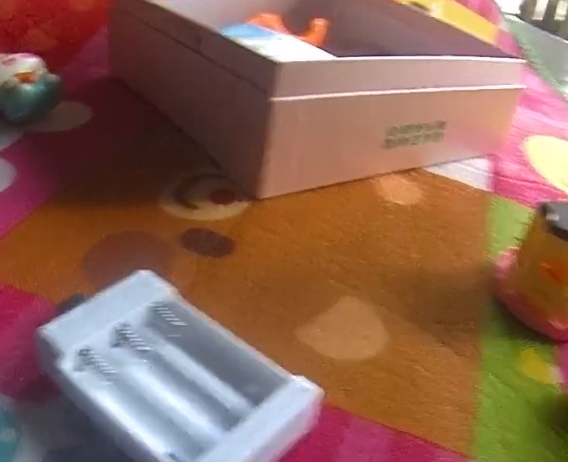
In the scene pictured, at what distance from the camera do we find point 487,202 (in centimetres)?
31.8

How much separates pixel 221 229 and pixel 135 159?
0.247 feet

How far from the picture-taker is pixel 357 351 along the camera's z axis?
0.201 metres

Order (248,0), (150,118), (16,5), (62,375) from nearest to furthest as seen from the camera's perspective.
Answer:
(62,375) → (150,118) → (16,5) → (248,0)

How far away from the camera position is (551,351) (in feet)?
0.730

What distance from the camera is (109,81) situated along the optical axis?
38.4 cm

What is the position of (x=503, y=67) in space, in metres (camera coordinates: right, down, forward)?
(0.138, -0.104, 0.332)

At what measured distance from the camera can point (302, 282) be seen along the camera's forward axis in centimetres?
22.8

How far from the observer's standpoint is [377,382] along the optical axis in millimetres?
191

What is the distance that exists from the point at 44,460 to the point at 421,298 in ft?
0.520

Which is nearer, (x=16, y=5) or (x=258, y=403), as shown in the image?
(x=258, y=403)

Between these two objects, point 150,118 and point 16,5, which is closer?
point 150,118

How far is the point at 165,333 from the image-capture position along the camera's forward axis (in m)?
0.176

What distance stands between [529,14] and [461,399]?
1868 mm

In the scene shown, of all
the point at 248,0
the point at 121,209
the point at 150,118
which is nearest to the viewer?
the point at 121,209

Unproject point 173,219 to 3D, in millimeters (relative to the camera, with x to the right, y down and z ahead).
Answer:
(-48, -6, 252)

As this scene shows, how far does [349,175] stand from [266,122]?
0.064 metres

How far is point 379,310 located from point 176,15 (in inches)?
7.50

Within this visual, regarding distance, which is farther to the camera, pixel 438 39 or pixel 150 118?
pixel 438 39

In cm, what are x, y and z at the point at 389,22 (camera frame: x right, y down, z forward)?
(8.7, -16.4, 42.8)

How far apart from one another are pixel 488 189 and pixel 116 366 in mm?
250

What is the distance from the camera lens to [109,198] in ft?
0.853

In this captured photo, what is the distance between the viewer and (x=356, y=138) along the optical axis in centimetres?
28.7
